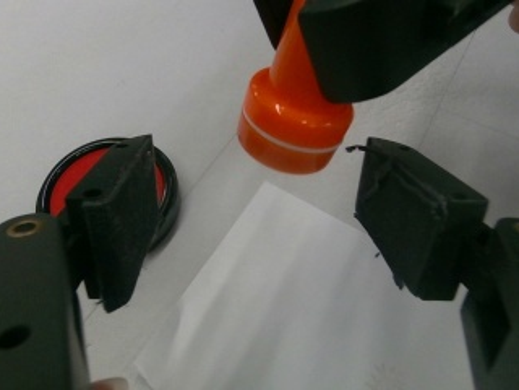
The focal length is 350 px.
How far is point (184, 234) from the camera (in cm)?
17.3
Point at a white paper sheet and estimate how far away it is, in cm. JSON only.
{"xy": [294, 317], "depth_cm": 15.1}
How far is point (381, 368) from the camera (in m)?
0.14
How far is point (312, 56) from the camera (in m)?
0.07
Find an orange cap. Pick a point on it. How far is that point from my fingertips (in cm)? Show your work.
Where the fingertips would meet: at (250, 179), depth: about 10.8 cm
Orange cap: at (294, 125), depth: about 7.8 cm
Ahead = object depth - fingertip depth = 7.8 - 10.8 = -3.0 cm
Right of the fingertips: about 0.8 cm
Down from the fingertips: about -1.1 cm
Distance = sqrt(ahead^2 + right^2 + down^2) = sqrt((-3.0)^2 + 0.8^2 + (-1.1)^2) = 3.3 cm
